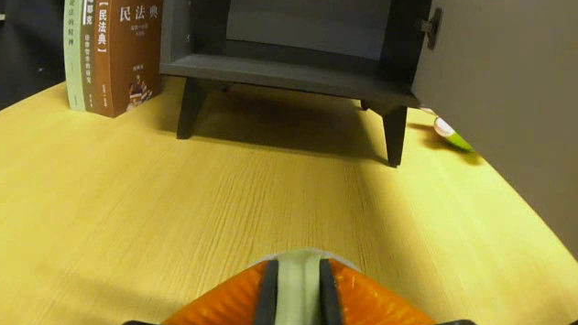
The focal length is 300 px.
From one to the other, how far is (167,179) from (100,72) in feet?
0.908

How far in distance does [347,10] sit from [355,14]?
19mm

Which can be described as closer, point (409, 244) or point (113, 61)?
point (409, 244)

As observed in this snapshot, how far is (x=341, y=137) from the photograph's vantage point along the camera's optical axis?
1.672 feet

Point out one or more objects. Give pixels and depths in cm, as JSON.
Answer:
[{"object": "table", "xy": [98, 205], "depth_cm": 28.7}, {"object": "open cabinet", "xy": [299, 12], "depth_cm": 51.7}]

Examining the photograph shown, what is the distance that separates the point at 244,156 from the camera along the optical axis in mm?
423

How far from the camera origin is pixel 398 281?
260 mm

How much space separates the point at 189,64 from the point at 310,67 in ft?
0.592

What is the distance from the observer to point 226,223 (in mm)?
306

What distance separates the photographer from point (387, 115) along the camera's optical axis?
41.2cm

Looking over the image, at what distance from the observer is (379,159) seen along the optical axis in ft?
1.507

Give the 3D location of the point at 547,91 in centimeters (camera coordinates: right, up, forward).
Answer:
(17.3, 4.7, 13.4)

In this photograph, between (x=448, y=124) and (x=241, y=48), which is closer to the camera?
(x=448, y=124)

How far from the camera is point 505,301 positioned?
0.224 metres

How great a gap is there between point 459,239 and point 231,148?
1.152 feet

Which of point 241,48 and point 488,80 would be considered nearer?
point 488,80

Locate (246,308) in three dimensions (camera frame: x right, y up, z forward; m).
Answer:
(-0.016, -0.062, 0.096)

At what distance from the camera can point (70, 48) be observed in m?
0.396
